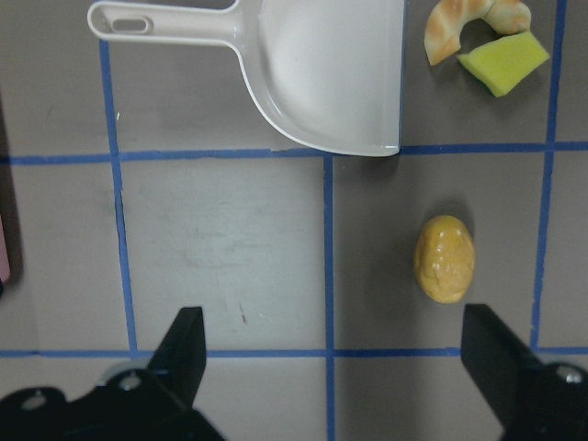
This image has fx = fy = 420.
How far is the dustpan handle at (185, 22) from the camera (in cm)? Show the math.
True span ≈ 13.3 cm
Edge pixels: (89, 24), (241, 22)
Span in pixels = √((241 - 89)² + (24 - 22)²) = 152 px
Distance = focal length × true span / span in pixels = 420 × 13.3 / 152 = 36.8 cm
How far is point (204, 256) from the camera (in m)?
0.495
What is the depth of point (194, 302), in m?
0.499
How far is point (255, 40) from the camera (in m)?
0.426
